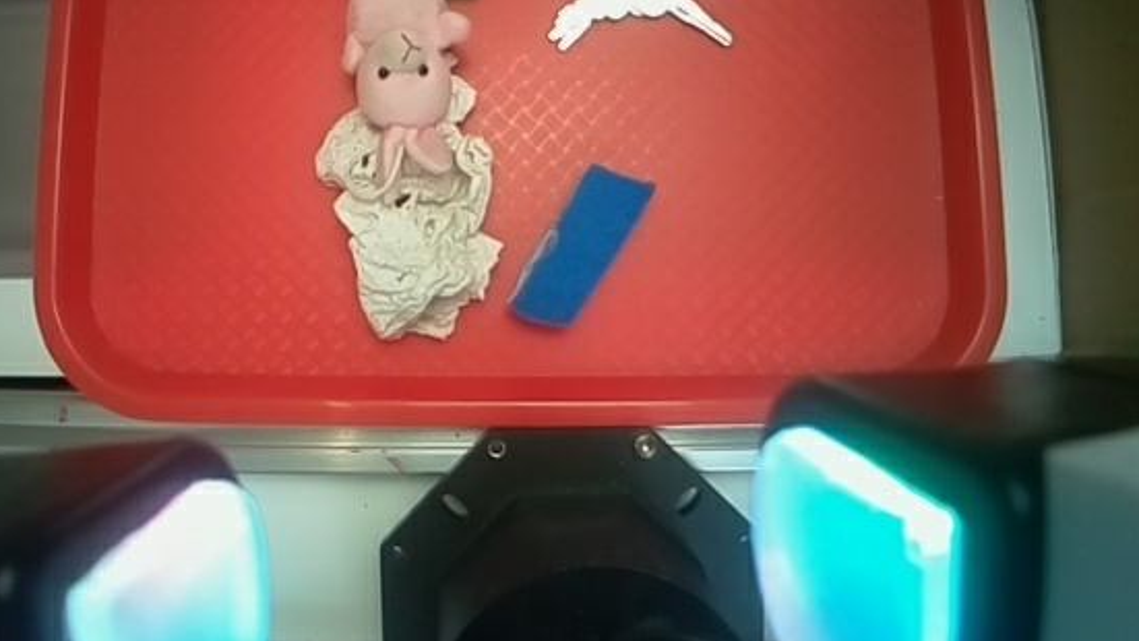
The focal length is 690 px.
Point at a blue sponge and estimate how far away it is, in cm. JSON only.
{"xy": [581, 245], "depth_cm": 29.2}
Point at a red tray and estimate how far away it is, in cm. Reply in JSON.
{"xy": [798, 253], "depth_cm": 30.4}
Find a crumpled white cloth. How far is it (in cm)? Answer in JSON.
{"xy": [410, 228], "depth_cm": 28.8}
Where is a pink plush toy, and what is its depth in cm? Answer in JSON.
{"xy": [399, 44], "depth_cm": 28.0}
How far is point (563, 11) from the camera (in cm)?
31.2
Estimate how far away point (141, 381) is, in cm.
28.5
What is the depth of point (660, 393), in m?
0.286
